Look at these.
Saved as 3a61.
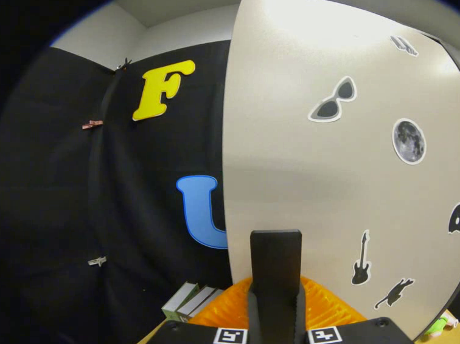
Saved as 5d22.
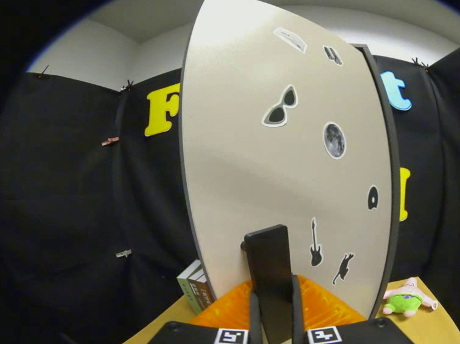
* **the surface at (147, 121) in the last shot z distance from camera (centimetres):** 104.5
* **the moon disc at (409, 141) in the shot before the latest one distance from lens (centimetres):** 13.4
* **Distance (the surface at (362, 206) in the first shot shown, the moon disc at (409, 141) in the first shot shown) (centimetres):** 9.3
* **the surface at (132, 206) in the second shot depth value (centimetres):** 103.4
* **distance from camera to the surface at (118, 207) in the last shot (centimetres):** 103.9
